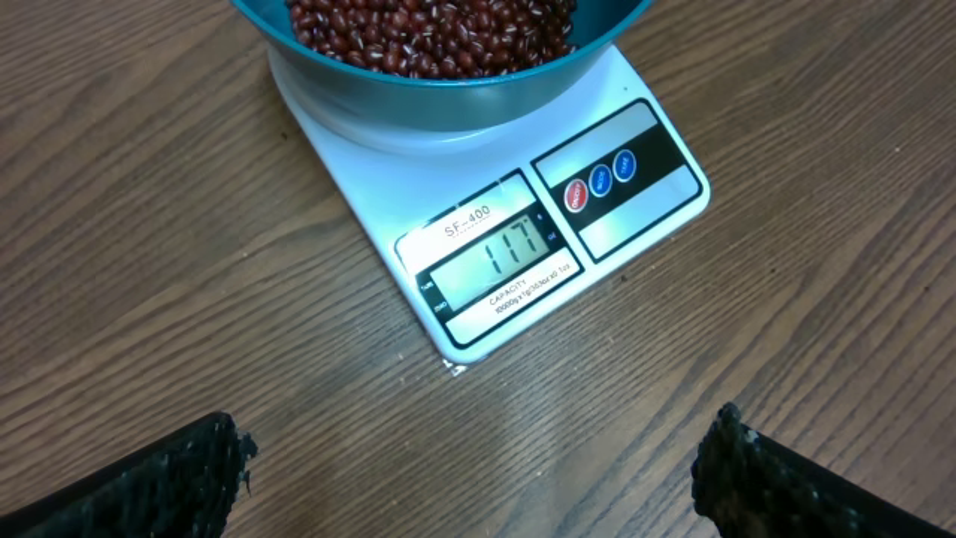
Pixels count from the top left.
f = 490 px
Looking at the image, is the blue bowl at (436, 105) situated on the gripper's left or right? left
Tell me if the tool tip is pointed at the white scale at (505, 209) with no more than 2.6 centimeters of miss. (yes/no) yes
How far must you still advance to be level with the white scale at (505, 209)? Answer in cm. 13.9 centimeters
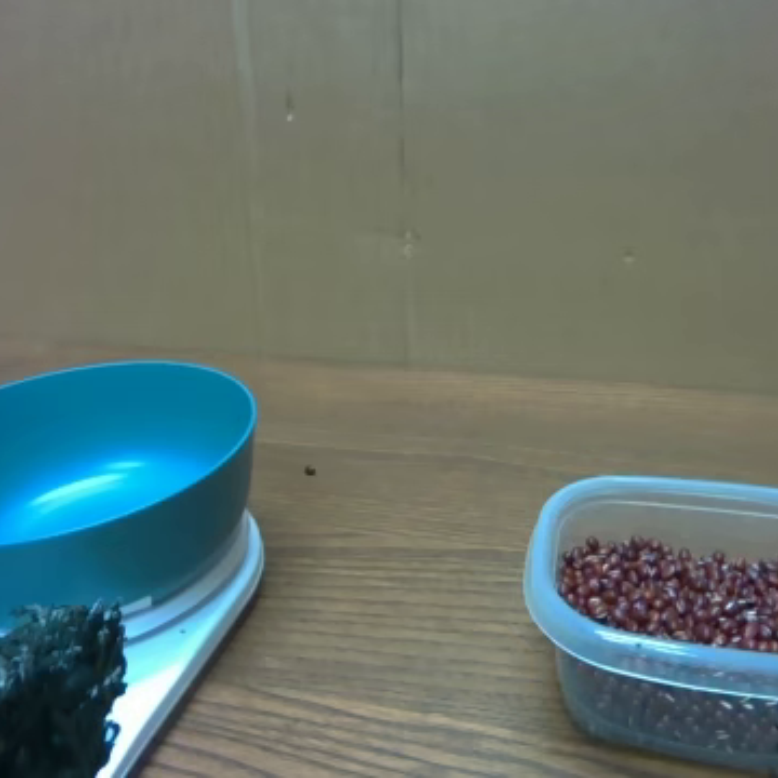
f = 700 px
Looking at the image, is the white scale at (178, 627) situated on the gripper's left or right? left
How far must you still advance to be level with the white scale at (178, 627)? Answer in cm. 17.2 centimeters
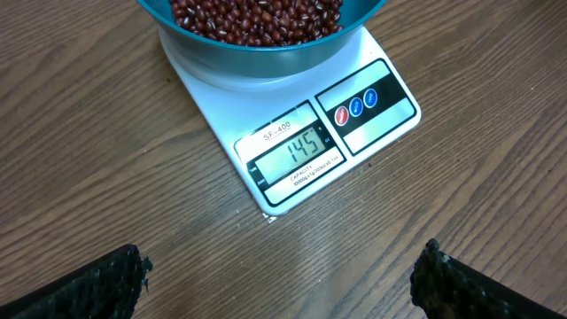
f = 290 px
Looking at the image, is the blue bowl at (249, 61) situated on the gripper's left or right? left
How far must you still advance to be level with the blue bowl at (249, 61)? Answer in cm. 9.1 centimeters
